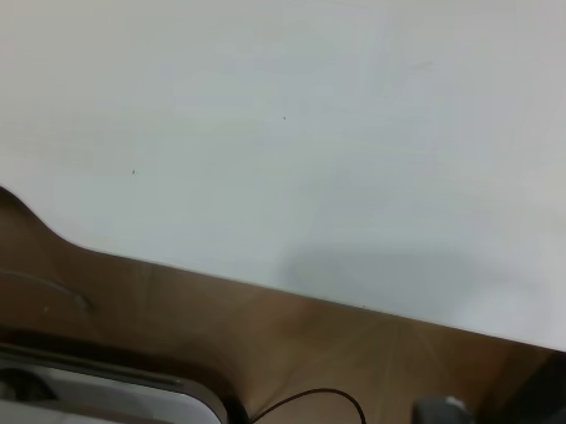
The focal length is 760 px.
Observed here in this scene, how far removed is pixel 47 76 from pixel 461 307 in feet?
0.82

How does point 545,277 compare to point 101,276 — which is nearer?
point 545,277

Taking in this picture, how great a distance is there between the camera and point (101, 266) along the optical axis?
3.399 ft

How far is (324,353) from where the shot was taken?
1045mm

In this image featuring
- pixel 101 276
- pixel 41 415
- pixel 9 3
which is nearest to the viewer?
pixel 9 3

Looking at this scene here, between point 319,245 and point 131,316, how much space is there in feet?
2.23

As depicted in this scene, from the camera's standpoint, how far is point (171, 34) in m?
0.40

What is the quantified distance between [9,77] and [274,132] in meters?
0.14

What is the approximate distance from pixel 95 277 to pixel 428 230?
2.345 ft

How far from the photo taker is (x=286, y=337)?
1041mm

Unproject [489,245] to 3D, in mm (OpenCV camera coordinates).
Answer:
(109, 18, 410)

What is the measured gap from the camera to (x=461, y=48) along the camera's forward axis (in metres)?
0.41

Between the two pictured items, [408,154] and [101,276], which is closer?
[408,154]

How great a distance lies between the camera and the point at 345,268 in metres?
0.41

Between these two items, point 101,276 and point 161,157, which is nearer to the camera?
point 161,157

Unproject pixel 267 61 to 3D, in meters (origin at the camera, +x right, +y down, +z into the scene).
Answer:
(-0.008, -0.079, 0.405)

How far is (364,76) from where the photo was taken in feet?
1.33

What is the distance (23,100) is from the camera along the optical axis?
1.308ft

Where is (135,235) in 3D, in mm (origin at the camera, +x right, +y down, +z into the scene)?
(-79, 12, 402)

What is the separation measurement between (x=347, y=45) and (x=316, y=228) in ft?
0.32

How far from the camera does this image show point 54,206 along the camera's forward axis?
0.40 metres

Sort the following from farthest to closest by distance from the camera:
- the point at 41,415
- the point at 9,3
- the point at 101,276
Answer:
the point at 101,276 > the point at 41,415 > the point at 9,3
